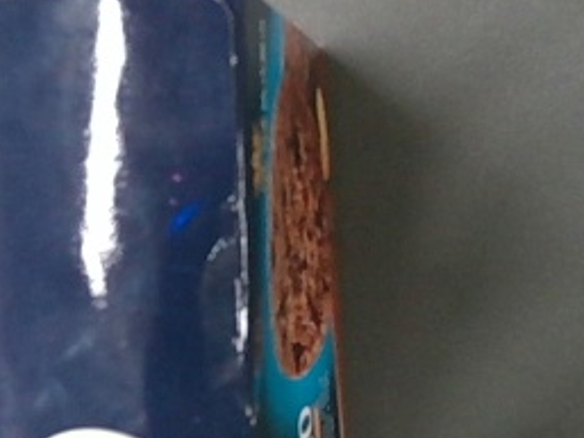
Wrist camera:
Of point (x=289, y=339) and point (x=53, y=155), the one sitting further away is point (x=289, y=339).
The camera's distance to point (x=42, y=221) comes out to 11.4 centimetres.
The camera is separated from point (x=292, y=89) by 15.9 centimetres.
Point (x=53, y=155) and point (x=292, y=89) sit about 5.7 centimetres from each other.
